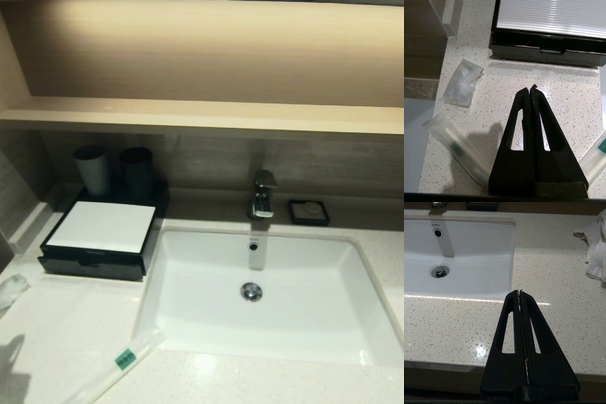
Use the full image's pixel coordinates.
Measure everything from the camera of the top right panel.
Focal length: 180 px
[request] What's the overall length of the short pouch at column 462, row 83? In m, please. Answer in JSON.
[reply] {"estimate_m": 0.082}
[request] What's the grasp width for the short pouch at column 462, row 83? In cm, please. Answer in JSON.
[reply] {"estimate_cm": 4.8}
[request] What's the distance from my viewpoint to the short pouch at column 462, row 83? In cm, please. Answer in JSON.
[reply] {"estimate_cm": 32.1}
